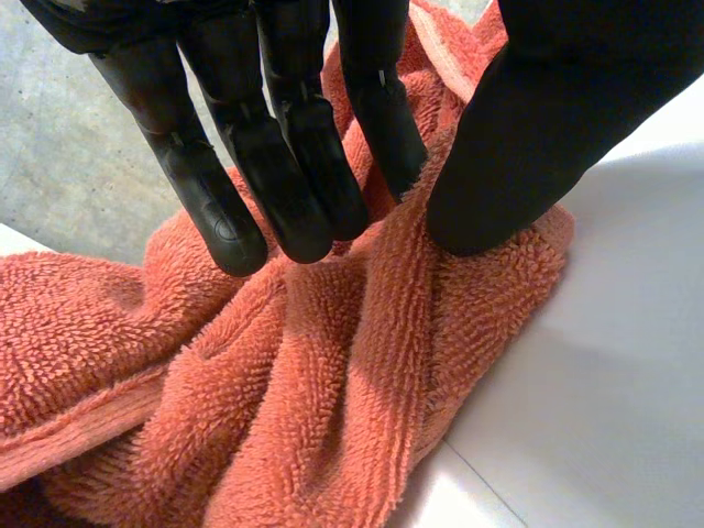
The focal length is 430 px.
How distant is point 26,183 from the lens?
1.357 ft

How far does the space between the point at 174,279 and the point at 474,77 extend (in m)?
0.131

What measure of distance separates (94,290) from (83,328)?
17 millimetres

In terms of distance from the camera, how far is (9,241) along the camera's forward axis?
0.380 m

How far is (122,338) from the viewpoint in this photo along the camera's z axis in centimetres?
11.9

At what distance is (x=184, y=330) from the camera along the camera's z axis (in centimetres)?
13.1

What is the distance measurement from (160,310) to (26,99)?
0.417 metres

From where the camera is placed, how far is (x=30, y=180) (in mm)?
414

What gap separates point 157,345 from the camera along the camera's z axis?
4.90 inches

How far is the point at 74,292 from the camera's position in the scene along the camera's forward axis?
0.413ft

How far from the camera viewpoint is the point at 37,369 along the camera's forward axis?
0.107 m

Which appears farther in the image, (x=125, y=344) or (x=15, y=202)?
(x=15, y=202)

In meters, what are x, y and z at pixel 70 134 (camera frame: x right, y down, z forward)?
(-0.276, -0.130, 0.419)

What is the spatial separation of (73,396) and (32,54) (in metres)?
0.448

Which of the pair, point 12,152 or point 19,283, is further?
point 12,152

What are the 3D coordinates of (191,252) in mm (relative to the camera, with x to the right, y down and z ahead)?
(-55, -5, 147)
